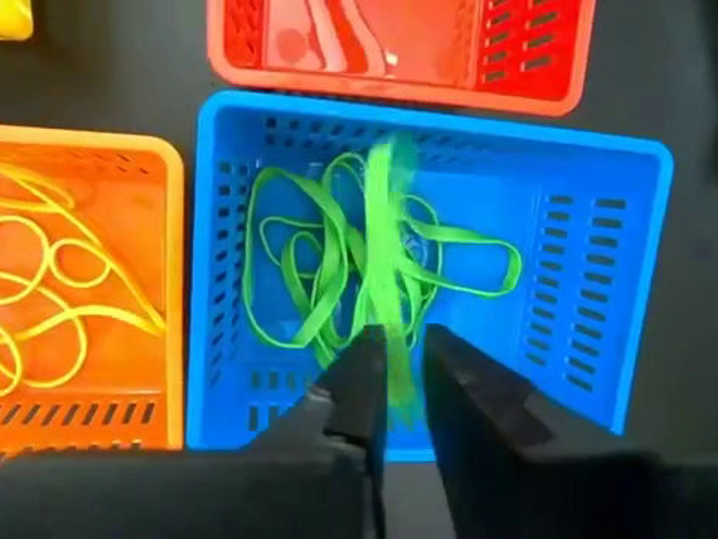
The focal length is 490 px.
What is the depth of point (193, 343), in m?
0.145
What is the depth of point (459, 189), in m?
0.207
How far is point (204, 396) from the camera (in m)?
0.149
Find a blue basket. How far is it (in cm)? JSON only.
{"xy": [558, 189], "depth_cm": 20.4}
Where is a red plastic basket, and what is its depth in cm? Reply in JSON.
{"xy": [465, 53], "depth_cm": 19.6}
